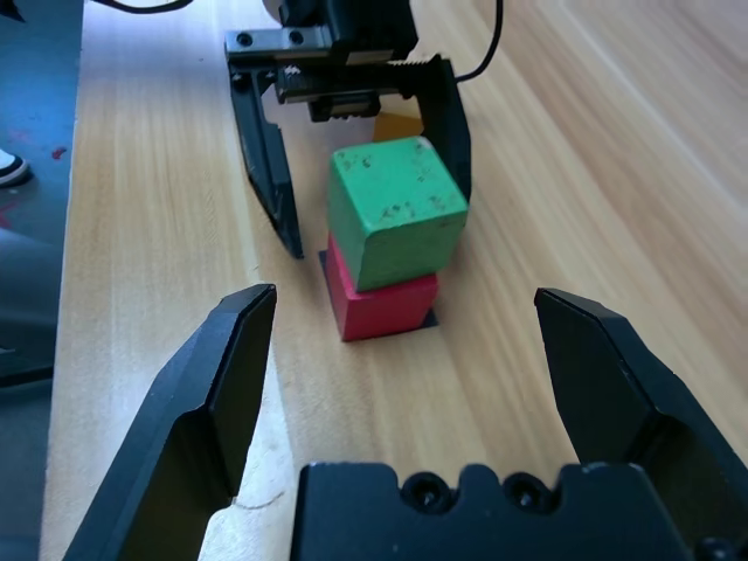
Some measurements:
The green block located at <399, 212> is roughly 56 millimeters across.
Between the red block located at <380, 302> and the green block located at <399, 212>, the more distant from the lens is the red block.
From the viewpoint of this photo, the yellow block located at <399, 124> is 258 millimeters away.
